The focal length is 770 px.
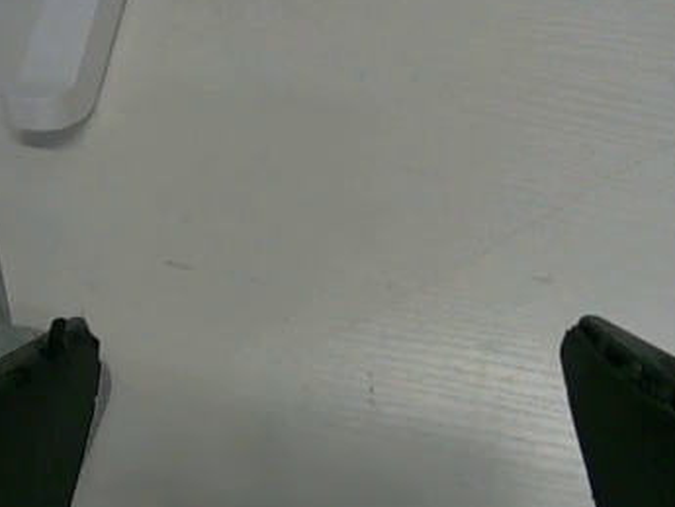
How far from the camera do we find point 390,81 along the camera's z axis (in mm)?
328

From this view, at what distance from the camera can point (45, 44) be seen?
0.329 metres

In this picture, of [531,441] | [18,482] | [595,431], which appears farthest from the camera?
[531,441]

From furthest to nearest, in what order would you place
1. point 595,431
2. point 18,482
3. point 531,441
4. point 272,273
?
point 272,273 > point 531,441 > point 595,431 > point 18,482

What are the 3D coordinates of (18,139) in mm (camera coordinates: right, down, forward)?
(-143, -51, 342)

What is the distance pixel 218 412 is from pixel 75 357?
0.579 ft

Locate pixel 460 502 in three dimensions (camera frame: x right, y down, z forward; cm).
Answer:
(4.5, 9.1, 28.7)

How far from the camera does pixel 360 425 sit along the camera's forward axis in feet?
0.975

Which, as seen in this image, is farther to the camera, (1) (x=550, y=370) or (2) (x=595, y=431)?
(1) (x=550, y=370)

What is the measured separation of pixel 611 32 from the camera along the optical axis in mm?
321

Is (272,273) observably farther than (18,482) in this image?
Yes

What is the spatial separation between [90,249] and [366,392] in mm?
131

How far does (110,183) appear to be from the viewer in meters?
0.332

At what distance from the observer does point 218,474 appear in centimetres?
29.9

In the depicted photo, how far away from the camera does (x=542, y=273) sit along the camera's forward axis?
0.302 m

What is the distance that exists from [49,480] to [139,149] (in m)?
0.230

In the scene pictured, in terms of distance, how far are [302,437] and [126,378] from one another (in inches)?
2.97

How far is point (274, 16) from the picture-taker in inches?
13.44

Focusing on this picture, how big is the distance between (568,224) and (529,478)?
0.098 meters

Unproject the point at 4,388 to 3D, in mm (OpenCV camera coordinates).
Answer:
(-46, 19, 107)

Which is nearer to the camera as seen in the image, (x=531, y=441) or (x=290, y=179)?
(x=531, y=441)

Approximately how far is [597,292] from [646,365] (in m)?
0.192

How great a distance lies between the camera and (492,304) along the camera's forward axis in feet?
0.990
